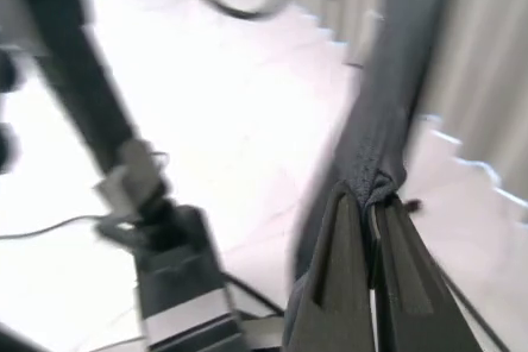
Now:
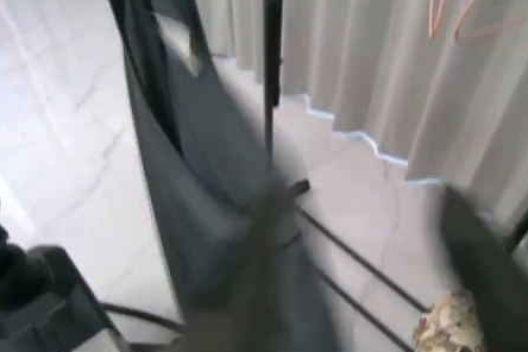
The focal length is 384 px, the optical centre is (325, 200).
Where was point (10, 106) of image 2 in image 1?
[181, 85]
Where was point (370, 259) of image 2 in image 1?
[466, 294]
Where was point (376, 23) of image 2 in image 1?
[527, 55]
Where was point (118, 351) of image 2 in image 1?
[227, 310]
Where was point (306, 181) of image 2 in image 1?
[417, 202]
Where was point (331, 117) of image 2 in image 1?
[456, 142]
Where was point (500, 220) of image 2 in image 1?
out of view
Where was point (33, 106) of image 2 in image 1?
[198, 88]
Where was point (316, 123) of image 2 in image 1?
[440, 144]
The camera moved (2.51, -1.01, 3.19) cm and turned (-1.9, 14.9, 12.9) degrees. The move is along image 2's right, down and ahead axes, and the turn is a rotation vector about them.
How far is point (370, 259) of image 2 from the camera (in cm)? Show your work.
Match in image 1: (466, 294)
Lens distortion: small
Without the rotation = (466, 294) rotated by (1.9, -14.9, -12.9) degrees = (375, 255)
Shift in x = 375 - 370 = 5 px, too small to triangulate
Depth by eye ≈ 132.2 cm
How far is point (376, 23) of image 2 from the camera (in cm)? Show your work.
Match in image 1: (527, 55)
Lens distortion: small
Without the rotation = (527, 55) rotated by (1.9, -14.9, -12.9) degrees = (380, 25)
Shift in x = 380 - 376 = 4 px, too small to triangulate
Depth by eye ≈ 140.7 cm
